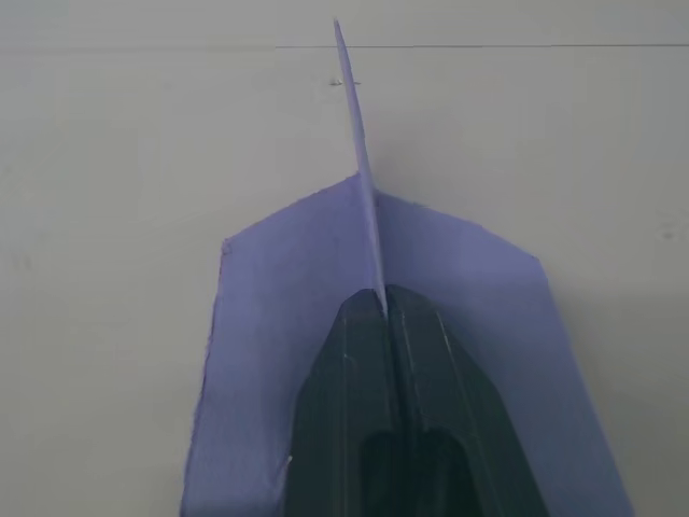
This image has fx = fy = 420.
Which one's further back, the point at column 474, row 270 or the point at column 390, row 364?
point at column 474, row 270
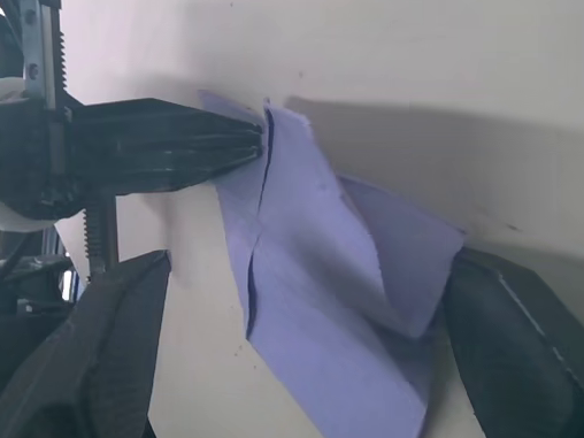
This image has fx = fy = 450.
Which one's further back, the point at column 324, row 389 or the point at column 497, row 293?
point at column 324, row 389
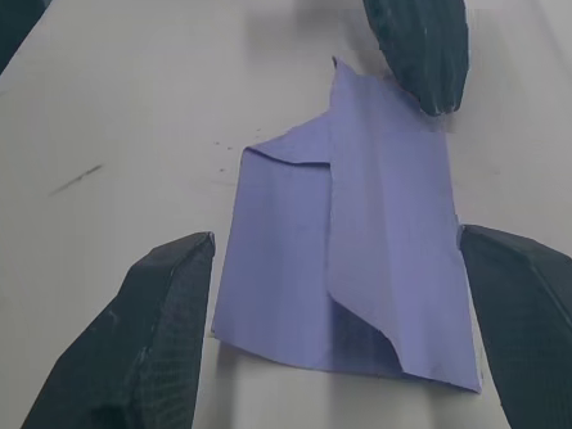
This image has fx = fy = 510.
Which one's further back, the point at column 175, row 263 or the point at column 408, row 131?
point at column 408, row 131
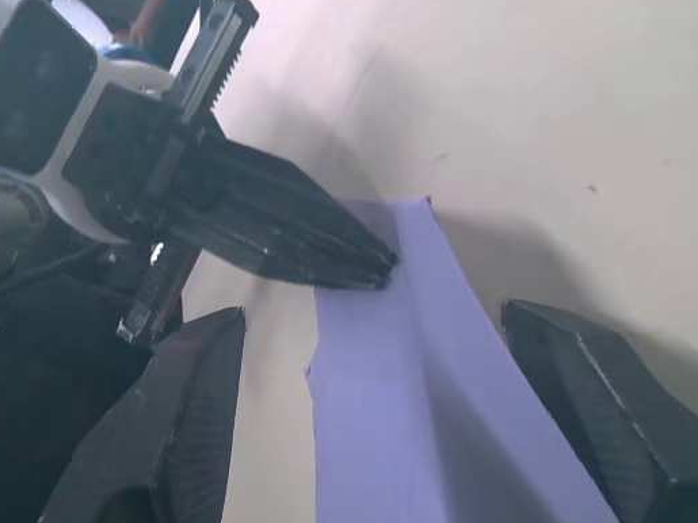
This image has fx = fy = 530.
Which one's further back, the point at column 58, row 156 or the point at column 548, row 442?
point at column 58, row 156
